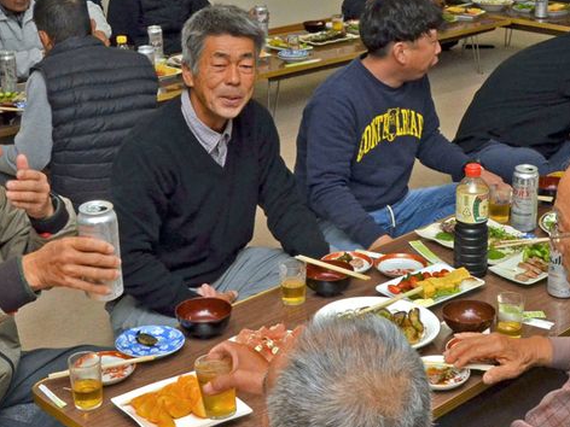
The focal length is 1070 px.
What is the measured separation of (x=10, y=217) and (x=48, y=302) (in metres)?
1.49

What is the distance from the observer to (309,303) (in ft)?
9.86

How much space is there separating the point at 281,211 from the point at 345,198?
34cm

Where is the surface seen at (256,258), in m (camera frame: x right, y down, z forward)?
(-0.10, 0.16, 3.68)

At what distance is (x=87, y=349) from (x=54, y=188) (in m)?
1.43

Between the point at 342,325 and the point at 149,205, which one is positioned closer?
the point at 342,325

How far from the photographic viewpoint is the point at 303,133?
406 cm

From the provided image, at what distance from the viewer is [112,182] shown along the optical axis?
3387 millimetres

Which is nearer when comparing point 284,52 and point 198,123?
point 198,123

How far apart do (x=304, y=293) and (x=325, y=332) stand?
4.33 feet

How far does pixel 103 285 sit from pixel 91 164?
204cm

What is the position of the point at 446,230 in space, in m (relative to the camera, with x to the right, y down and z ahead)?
(0.52, 0.06, 3.44)

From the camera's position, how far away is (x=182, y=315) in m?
2.85

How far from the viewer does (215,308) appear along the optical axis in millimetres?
2867

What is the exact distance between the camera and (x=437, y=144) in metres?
4.35

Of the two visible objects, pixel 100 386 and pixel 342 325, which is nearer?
pixel 342 325

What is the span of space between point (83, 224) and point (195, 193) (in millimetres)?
1042

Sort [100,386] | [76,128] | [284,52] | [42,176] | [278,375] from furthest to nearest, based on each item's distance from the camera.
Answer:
[284,52], [76,128], [42,176], [100,386], [278,375]

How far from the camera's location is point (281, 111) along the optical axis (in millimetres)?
7339

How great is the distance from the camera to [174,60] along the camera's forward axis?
589 centimetres

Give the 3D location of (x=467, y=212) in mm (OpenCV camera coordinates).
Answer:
(545, -2, 3167)

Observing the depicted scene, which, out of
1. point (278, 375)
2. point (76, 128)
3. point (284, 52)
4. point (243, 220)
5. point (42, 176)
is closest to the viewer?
point (278, 375)

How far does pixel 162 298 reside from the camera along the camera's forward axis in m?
3.32
